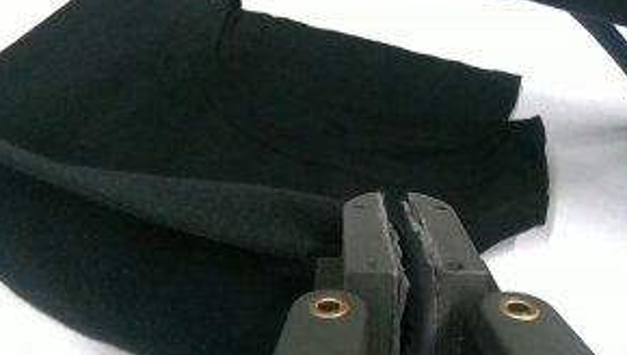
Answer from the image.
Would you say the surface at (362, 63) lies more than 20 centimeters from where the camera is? yes
